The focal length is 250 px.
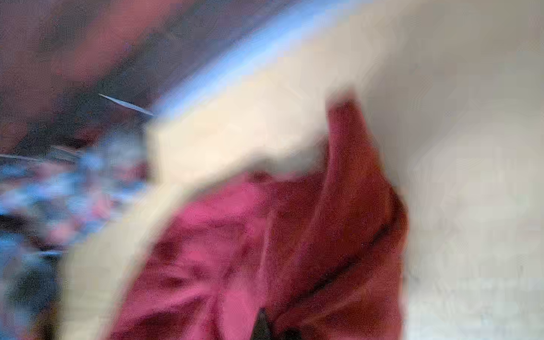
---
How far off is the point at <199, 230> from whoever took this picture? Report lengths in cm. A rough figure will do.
23 cm
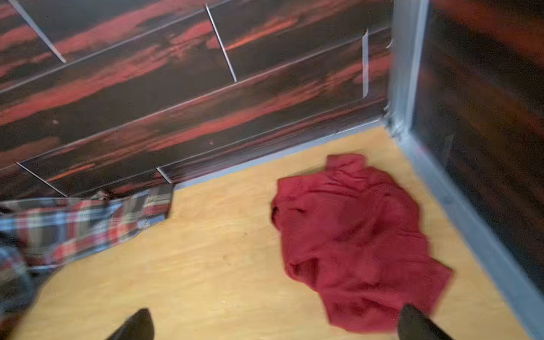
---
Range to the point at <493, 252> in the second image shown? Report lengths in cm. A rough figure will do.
34 cm
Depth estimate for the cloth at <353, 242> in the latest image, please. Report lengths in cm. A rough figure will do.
30 cm
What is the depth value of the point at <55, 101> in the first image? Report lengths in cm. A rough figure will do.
30 cm
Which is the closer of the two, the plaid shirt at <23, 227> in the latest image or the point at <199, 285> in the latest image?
The point at <199, 285> in the latest image
